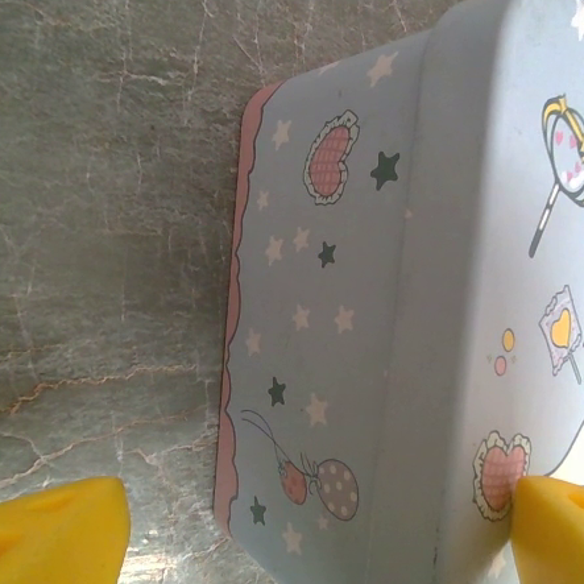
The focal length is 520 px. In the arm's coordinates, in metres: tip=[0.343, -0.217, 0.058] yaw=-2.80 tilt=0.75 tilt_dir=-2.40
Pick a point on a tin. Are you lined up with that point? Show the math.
Tin: at (327, 323)
Going straight down, the gripper lands at: (315, 502)
Gap right in the image ≈ 0.011 m
Gap up in the image ≈ 0.030 m
Image right, in the arm's axes = (cos(yaw), sin(yaw)) = (cos(-2.80), sin(-2.80)) = (-0.942, -0.335)
Image up, in the arm's axes = (-sin(yaw), cos(yaw)) = (0.335, -0.942)
Move = gap right × image right + gap up × image up = 0.011 × (-0.942, -0.335) + 0.030 × (0.335, -0.942) = (0.000, -0.032) m
Target = tip + move = (0.343, -0.217) + (0.000, -0.032) = (0.343, -0.249) m
Distance to move = √(0.000² + (-0.032)²) = 0.032 m
Lined up (within 0.02 m)? 0.032 ≥ 0.02, so no
